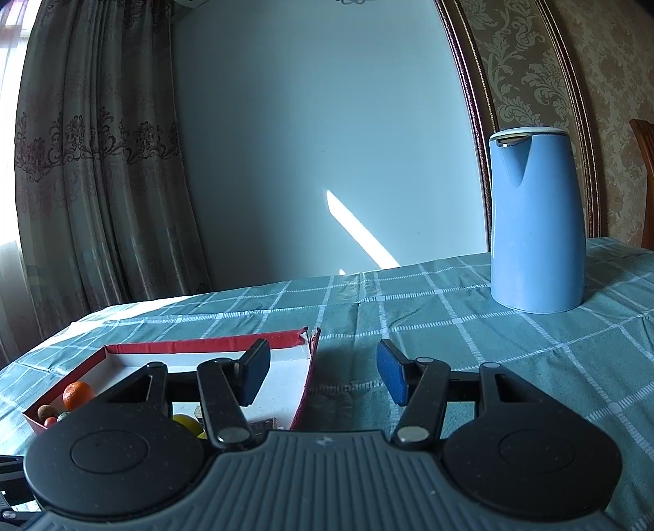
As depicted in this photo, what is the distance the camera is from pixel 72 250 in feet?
2.60

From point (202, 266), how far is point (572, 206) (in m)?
1.41

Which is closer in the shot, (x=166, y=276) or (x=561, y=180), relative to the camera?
(x=561, y=180)

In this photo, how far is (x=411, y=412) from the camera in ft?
0.21

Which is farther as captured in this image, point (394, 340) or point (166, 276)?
point (166, 276)

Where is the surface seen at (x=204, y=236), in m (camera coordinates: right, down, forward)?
(-0.559, -0.164, 1.353)

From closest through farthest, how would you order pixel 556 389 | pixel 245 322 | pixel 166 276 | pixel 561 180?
pixel 556 389 → pixel 561 180 → pixel 245 322 → pixel 166 276

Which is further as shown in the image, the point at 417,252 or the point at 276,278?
the point at 276,278

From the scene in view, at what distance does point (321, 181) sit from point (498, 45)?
0.80m

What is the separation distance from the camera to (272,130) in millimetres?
1104

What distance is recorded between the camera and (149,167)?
1.12 m

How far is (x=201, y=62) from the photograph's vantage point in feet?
3.67

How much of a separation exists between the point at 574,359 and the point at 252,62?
1383 mm

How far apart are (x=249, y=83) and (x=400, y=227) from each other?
856mm

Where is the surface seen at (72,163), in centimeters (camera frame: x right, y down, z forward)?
(-85.7, -36.8, 73.4)

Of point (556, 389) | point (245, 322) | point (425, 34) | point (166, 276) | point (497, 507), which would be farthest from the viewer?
point (166, 276)

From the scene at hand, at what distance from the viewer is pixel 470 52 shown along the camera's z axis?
0.67 m

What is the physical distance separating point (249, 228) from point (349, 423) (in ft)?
3.71

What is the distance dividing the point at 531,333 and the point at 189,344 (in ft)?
1.30

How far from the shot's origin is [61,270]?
780 millimetres

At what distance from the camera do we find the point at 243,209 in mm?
1243

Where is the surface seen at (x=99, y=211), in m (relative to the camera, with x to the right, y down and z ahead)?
(-0.830, -0.222, 0.899)

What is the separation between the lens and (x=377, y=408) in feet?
0.75
